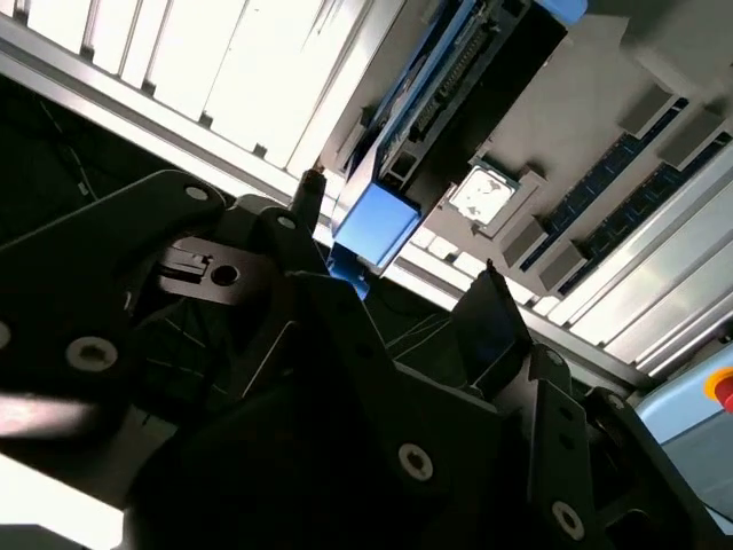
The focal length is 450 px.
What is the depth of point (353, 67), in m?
0.278
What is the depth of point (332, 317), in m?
0.082
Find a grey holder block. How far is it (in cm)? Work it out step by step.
Location: (522, 245)
Opposite edges: (505, 259), (540, 226)
Size in pixels = √((540 − 505)² + (259 − 226)²) = 48 px
Physical size ≈ 3.3 cm
Distance = focal length × physical size ÷ size in pixels = 450 × 3.3 ÷ 48 = 30.9 cm
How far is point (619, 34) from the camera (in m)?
0.257
